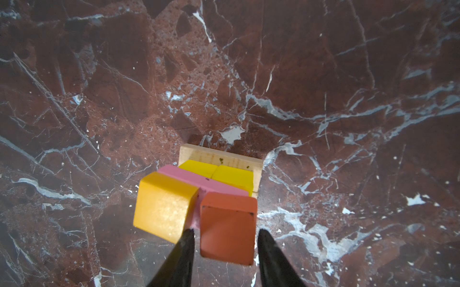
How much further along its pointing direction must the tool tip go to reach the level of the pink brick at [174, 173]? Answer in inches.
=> ~1.0 in
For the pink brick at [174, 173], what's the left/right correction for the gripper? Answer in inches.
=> left by 1.2 in
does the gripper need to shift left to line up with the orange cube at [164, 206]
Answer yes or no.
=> yes
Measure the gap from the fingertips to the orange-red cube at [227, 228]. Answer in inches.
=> ~0.7 in
